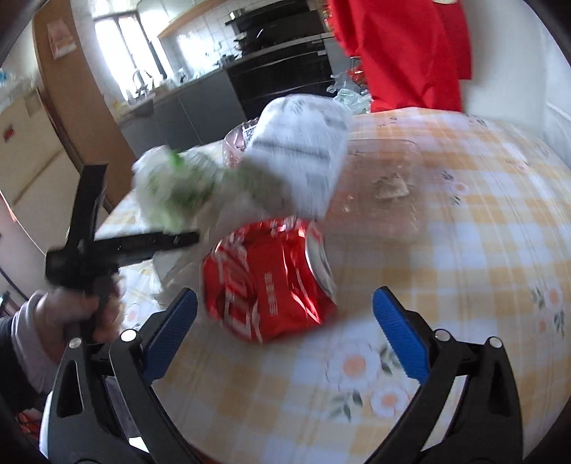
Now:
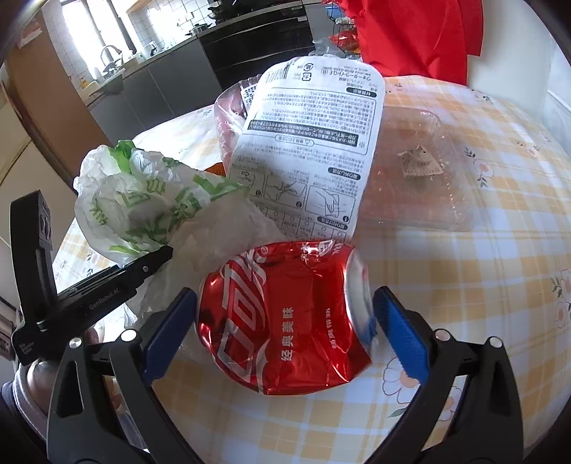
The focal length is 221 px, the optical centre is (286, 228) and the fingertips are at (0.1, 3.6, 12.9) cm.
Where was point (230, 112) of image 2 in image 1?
[235, 147]
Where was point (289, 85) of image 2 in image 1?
[284, 117]
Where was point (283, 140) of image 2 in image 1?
[276, 158]
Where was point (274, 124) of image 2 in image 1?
[270, 147]
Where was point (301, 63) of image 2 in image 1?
[296, 100]
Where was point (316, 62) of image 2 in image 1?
[306, 100]
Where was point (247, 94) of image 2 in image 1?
[247, 134]
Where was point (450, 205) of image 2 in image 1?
[411, 221]
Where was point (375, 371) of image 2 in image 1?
[322, 355]
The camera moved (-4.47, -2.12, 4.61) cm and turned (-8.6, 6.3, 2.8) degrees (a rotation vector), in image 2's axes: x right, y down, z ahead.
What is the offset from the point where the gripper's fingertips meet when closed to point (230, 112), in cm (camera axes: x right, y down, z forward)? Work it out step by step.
Match in image 1: (235, 147)
Lens distortion: large, but it mostly cancels out here
With the camera's turn undone = (235, 147) rotated by (8.6, -6.3, -2.8) degrees = (199, 107)
Shift in x = 199 - 230 = -31 px
Pixels from centre = 199 - 286 = -87 px
Depth = (focal length * move right - pixels from centre * move ahead) / shift = (221 * (-4.47) - (-87) * 4.61) / (-31) = (-987.87 - (-401.07)) / (-31) = -586.8 / (-31) = 18.9 cm
Right of the camera ≈ -5.5 cm
Down from the camera ≈ -11.4 cm
From the fingertips = (right, down, depth) - fingertips = (-5.5, -11.4, 18.9) - (0.1, 3.6, 12.9) = (-5.6, -15.0, 6.0) cm
If I closed now, would that point be between the fingertips? no
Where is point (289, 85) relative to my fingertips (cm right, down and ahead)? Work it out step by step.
Match in image 1: (284, 117)
Lens distortion: too large to triangulate
Depth ≈ 14.2 cm
Right of the camera ≈ 0.2 cm
Down from the camera ≈ -10.9 cm
From the fingertips = (right, down, depth) - fingertips = (0.2, -10.9, 14.2) - (0.1, 3.6, 12.9) = (0.1, -14.5, 1.3) cm
If I closed now, would that point be between the fingertips? no
